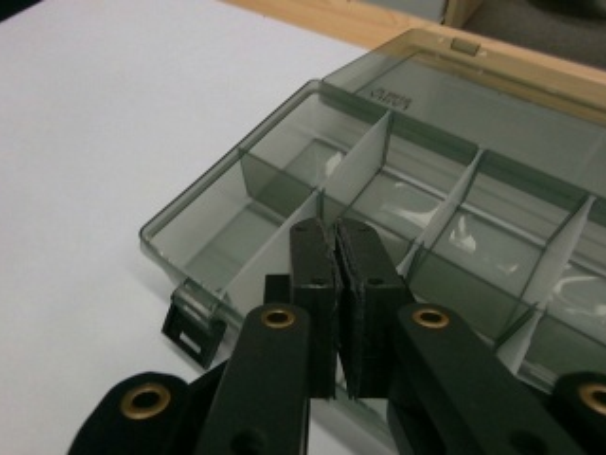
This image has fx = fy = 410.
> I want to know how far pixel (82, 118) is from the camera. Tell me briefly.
282 mm.
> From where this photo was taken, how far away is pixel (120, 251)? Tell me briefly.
Close to 217 mm.
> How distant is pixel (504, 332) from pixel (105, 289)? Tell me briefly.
About 185 mm.
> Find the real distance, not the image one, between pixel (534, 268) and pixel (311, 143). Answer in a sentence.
My estimate is 139 mm.
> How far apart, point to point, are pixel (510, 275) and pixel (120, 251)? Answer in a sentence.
The distance is about 198 mm.
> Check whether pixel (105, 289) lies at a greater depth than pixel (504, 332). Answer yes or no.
yes
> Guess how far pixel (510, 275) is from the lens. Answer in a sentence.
The camera is 198 mm from pixel (510, 275).
